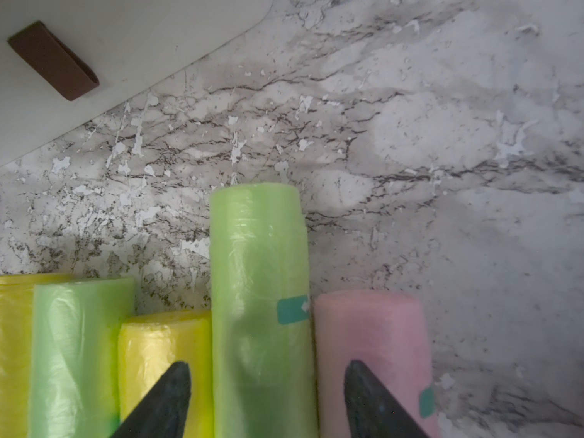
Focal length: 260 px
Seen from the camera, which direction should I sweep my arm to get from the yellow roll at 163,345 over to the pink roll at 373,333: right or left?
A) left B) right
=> B)
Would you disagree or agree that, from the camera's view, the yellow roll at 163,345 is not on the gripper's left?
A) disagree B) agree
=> A)
